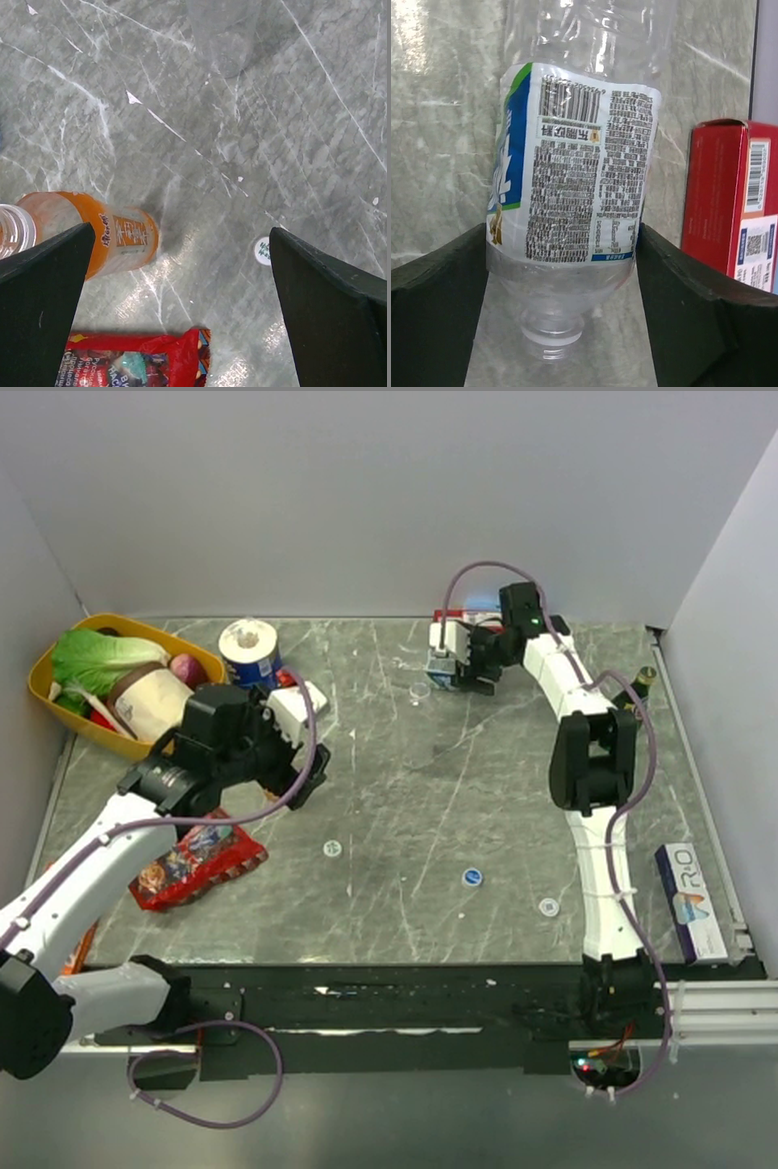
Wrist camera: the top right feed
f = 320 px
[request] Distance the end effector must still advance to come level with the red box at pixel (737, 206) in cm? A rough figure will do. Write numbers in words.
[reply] three centimetres
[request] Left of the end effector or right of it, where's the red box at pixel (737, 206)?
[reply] right
